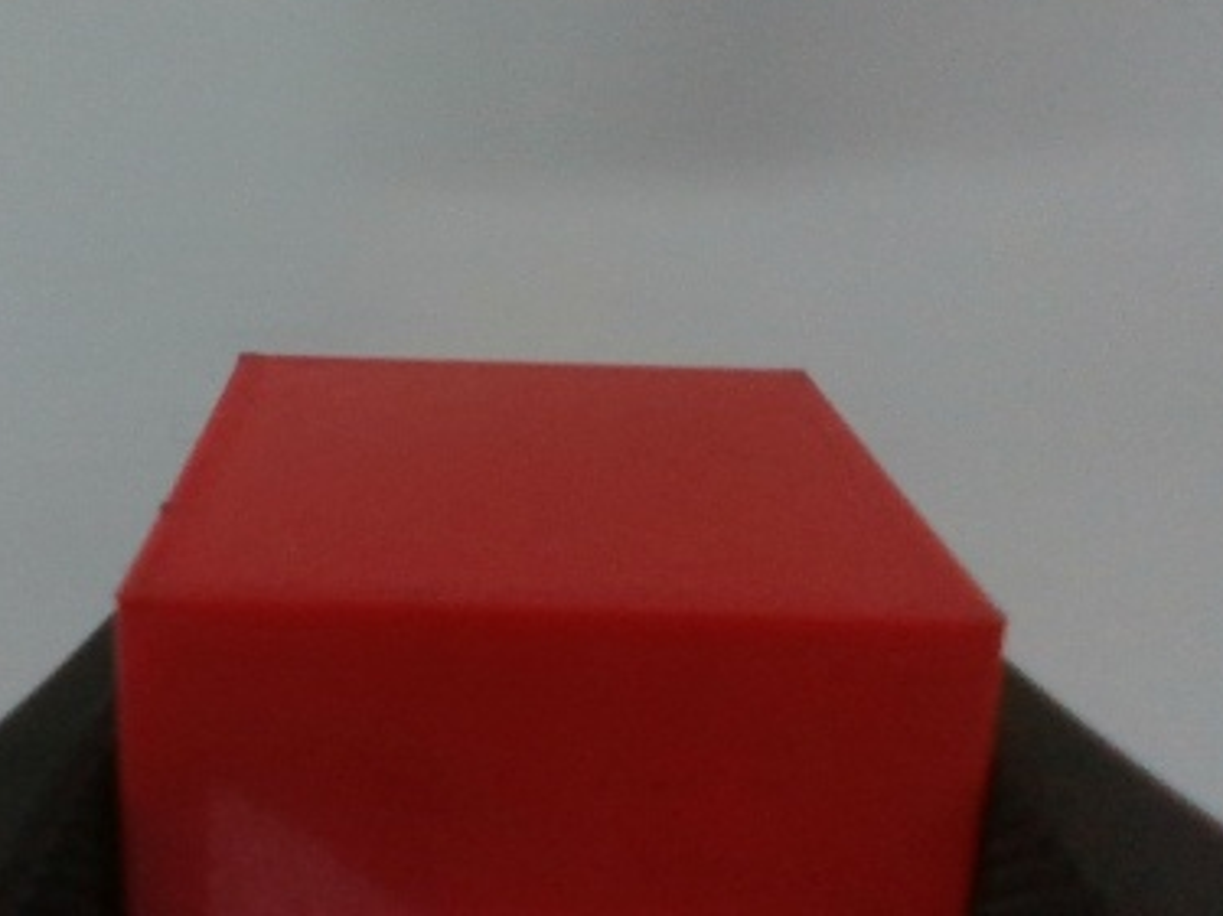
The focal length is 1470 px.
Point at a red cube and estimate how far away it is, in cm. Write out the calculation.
Pixel: (562, 634)
Opposite edges: (119, 635), (999, 635)
Apparent span = 999 - 119 = 880 px
Physical span ≈ 5.5 cm
Depth = focal length * physical span / apparent span = 1470 * 5.5 / 880 = 9.2 cm
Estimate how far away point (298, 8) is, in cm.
19.3
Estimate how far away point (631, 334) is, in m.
0.201
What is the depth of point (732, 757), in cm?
9.2
